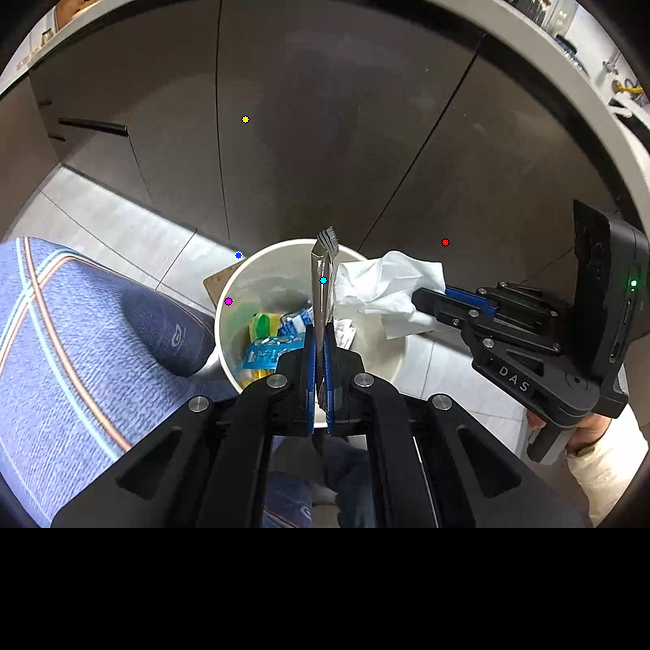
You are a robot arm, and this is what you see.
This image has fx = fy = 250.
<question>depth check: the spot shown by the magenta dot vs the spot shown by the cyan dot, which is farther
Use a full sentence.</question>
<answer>From the camera's viewpoint, the farther of the spot shown by the magenta dot and the spot shown by the cyan dot is the spot shown by the magenta dot.</answer>
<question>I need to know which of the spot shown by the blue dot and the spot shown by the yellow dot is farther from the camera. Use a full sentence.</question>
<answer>Of the pair the spot shown by the blue dot and the spot shown by the yellow dot, the one farther out is the spot shown by the blue dot.</answer>
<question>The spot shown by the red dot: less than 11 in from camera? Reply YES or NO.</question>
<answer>NO.</answer>
